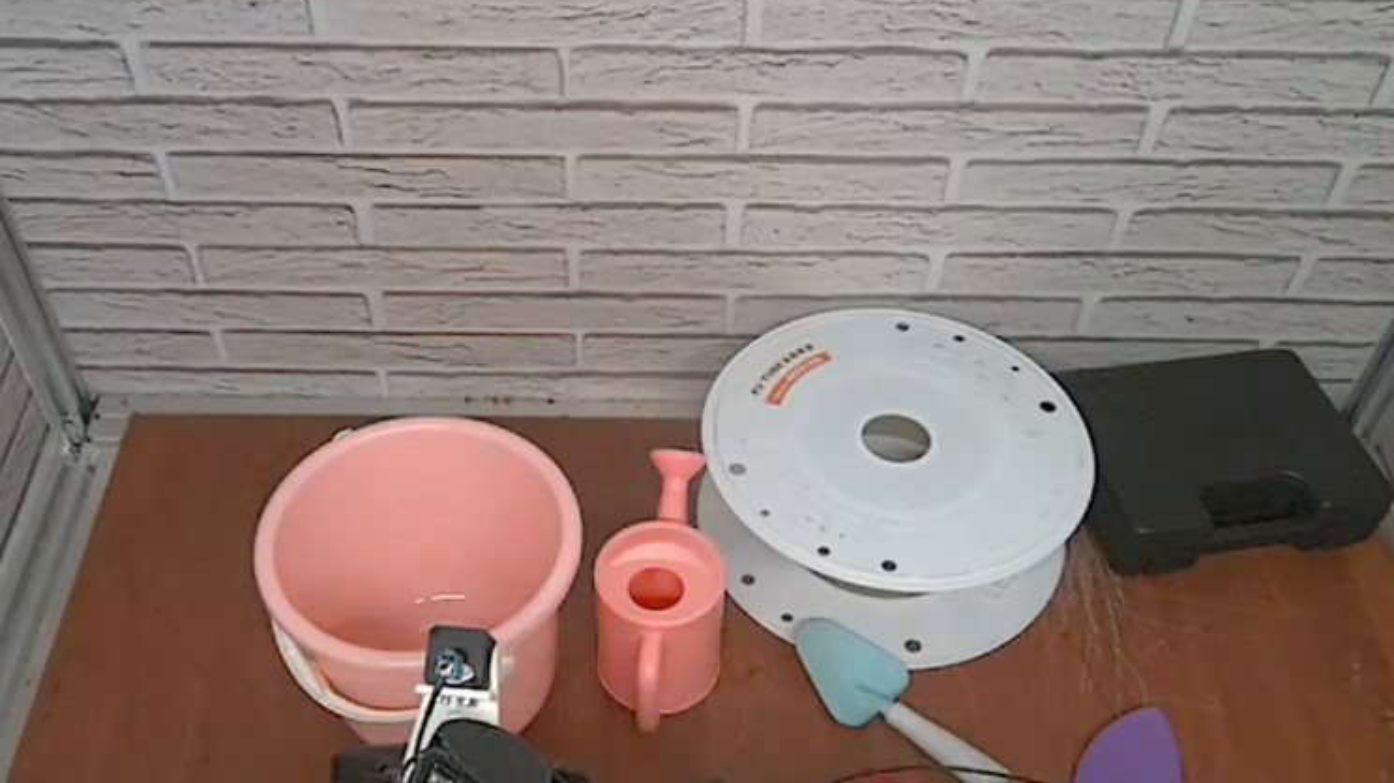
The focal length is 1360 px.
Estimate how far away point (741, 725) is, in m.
1.028
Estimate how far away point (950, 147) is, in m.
1.058
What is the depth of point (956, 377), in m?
1.129
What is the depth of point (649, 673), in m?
0.939
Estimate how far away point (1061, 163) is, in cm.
106.7
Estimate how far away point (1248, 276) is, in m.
1.154
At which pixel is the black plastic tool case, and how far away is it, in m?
(1200, 456), 1.081 m
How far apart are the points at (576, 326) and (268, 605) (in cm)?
43.0
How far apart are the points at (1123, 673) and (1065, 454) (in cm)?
17.8
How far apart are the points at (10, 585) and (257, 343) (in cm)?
29.5
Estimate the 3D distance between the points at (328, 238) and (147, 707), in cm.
40.3
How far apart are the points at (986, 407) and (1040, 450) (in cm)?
5.7
